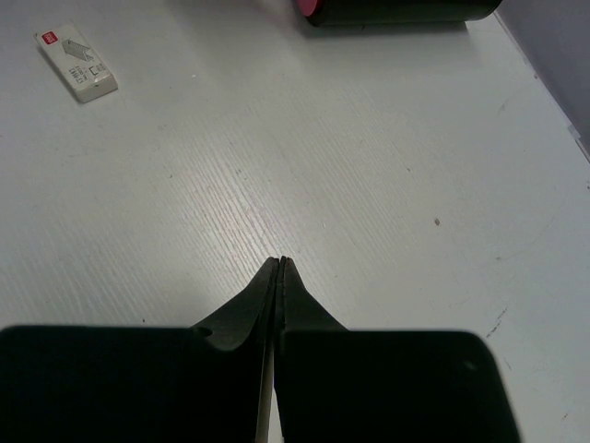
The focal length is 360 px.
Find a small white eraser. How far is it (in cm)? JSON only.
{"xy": [90, 80], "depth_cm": 26.4}
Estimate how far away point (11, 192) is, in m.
0.251
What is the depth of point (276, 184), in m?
0.302
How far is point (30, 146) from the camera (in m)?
0.259
